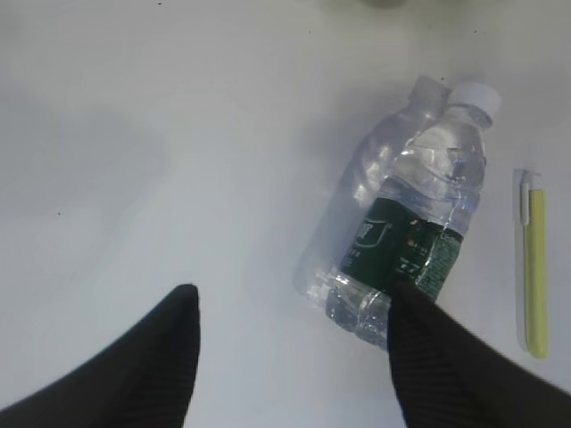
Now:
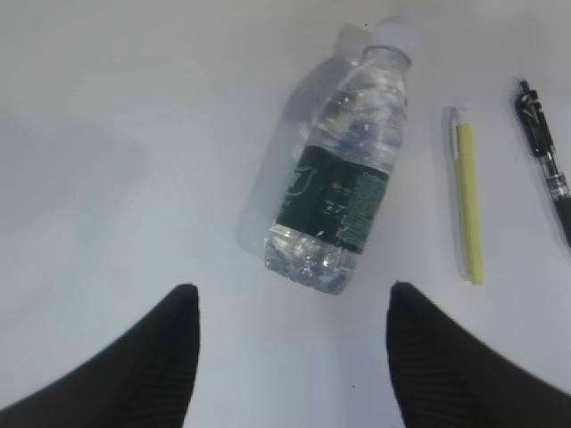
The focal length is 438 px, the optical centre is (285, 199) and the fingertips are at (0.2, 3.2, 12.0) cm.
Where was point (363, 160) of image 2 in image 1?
[439, 219]
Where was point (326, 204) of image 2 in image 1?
[400, 262]
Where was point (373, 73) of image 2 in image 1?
[453, 130]
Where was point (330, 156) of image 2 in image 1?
[406, 211]
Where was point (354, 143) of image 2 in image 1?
[431, 200]
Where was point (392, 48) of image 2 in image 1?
[474, 108]
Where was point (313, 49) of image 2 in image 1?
[388, 98]
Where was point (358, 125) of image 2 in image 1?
[435, 182]
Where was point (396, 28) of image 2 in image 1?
[480, 89]
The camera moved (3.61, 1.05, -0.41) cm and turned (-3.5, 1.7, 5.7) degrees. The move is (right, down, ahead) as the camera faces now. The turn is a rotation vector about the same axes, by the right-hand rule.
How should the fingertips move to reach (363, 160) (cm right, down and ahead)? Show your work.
Match in image 1: (439, 219)
Lens distortion: small
With the camera's turn undone = (439, 219) rotated by (3.5, -1.7, -5.7) degrees = (424, 178)
Disparity in x = 424 − 363 = 61 px
Pixels from centre = 424 − 285 = 139 px
Depth = (focal length × move right − pixels from centre × move ahead) ÷ disparity = (438 × 3.61 − 139 × (-0.41)) ÷ 61 = (1581.18 − (-56.99)) ÷ 61 = 1638.17 ÷ 61 = 26.9 cm
Right of the camera = (x − centre x) × depth ÷ focal length = (363 − 285) × 26.9 ÷ 438 = 4.8 cm
Down from the camera = (y − centre y) × depth ÷ focal length = (160 − 199) × 26.9 ÷ 438 = -2.4 cm
Offset = (right, down, depth) − fingertips = (4.8, -2.4, 26.9) − (0.2, 3.2, 12.0) = (4.6, -5.6, 14.9) cm
Would closing now pinch that exact spot? no
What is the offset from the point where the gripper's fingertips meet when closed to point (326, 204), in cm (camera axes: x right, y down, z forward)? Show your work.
Match in image 1: (400, 262)
Lens distortion: small
With the camera's turn undone = (400, 262) rotated by (3.5, -1.7, -5.7) degrees = (390, 224)
Disparity in x = 390 − 326 = 64 px
Pixels from centre = 390 − 285 = 105 px
Depth = (focal length × move right − pixels from centre × move ahead) ÷ disparity = (438 × 3.61 − 105 × (-0.41)) ÷ 64 = (1581.18 − (-43.05)) ÷ 64 = 1624.23 ÷ 64 = 25.4 cm
Right of the camera = (x − centre x) × depth ÷ focal length = (326 − 285) × 25.4 ÷ 438 = 2.4 cm
Down from the camera = (y − centre y) × depth ÷ focal length = (204 − 199) × 25.4 ÷ 438 = 0.3 cm
Offset = (right, down, depth) − fingertips = (2.4, 0.3, 25.4) − (0.2, 3.2, 12.0) = (2.2, -2.9, 13.4) cm
Would closing now pinch that exact spot? no
